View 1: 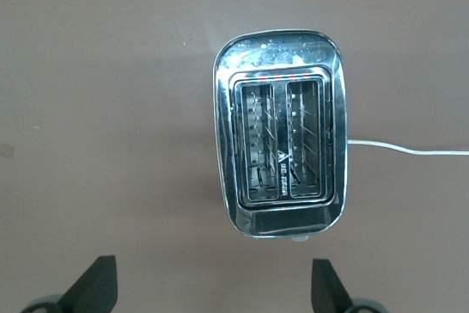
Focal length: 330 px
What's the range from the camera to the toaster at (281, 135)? Along the camera's viewing axis, the toaster at (281, 135) is 397 mm out.
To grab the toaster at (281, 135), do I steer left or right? To grasp the toaster at (281, 135), the jaws have to slide right.
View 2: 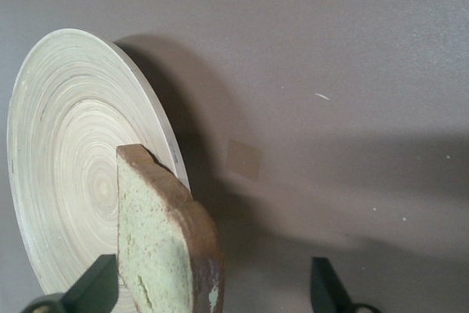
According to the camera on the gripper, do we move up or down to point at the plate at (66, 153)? In the camera picture, the jaws need to travel toward the plate at (66, 153) by going up.
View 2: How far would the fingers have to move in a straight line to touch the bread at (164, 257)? Distance from the fingertips to the bread at (164, 257): 45 mm.
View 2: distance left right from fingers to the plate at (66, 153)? The side-to-side move that centers the gripper on the plate at (66, 153) is 175 mm to the left.
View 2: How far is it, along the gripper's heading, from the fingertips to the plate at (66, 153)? The fingertips would draw level with the plate at (66, 153) after a forward move of 202 mm.
